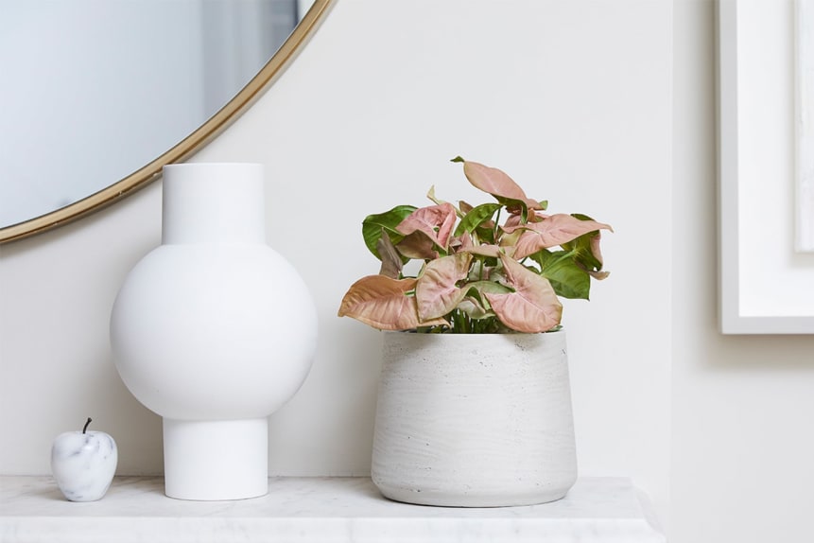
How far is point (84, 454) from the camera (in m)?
2.462
